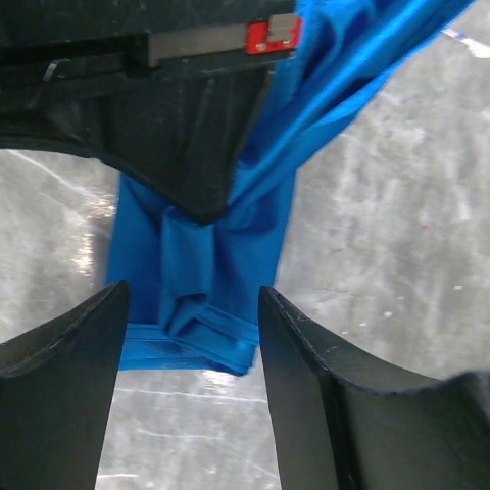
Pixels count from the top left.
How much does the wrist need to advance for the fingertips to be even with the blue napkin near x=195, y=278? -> Looking down the gripper's axis, the fingertips are behind the blue napkin near x=195, y=278 by 18 millimetres.
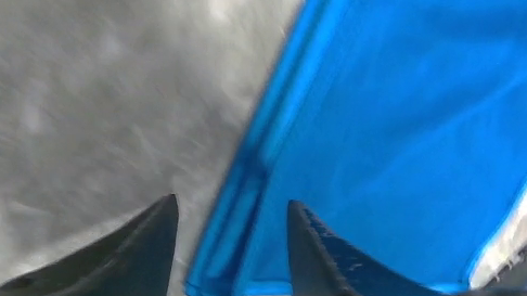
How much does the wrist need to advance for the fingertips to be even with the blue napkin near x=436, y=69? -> Looking down the gripper's axis, the fingertips are behind the blue napkin near x=436, y=69 by 78 millimetres.
